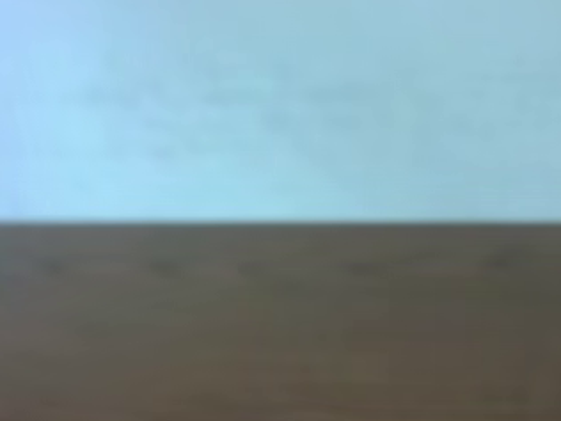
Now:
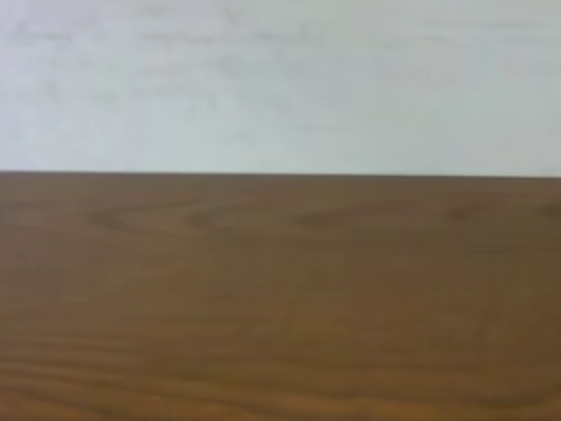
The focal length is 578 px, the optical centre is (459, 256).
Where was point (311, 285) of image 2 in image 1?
[356, 333]
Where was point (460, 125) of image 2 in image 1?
[498, 173]
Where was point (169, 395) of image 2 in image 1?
out of view
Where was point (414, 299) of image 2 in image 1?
[456, 347]
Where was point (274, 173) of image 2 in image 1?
[319, 221]
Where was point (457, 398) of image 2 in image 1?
out of view
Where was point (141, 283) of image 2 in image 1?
[195, 331]
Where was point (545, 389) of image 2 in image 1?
out of view
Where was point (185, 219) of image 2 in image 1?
[236, 268]
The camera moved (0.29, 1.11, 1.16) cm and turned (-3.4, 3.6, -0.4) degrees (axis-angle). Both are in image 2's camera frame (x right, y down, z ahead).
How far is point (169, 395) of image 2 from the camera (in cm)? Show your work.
Same point in image 1: out of view, so can't triangulate
Depth ≈ 33.4 cm
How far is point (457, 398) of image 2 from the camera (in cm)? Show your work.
Same point in image 1: out of view, so can't triangulate
Depth ≈ 33.7 cm
